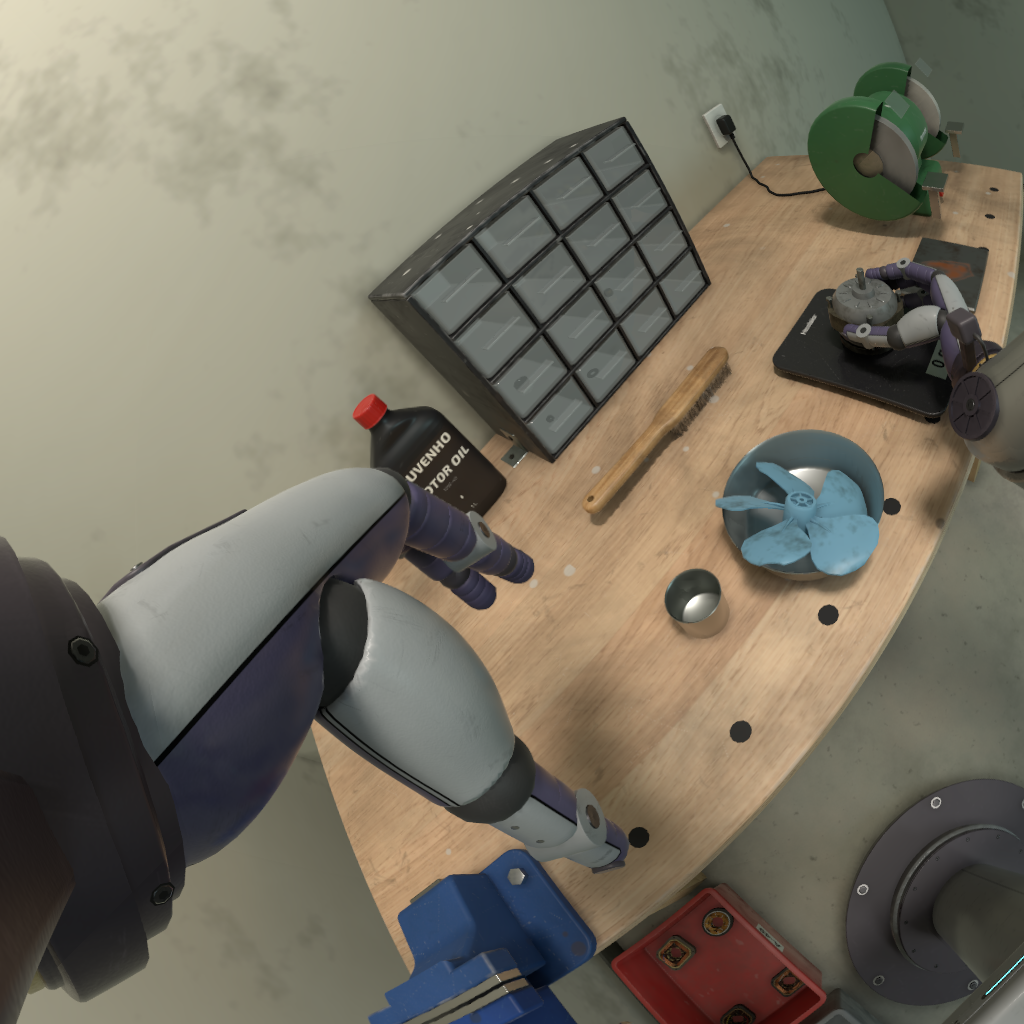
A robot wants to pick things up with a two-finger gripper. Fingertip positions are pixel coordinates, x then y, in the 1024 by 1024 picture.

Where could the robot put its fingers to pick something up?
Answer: [[705, 600], [719, 654]]

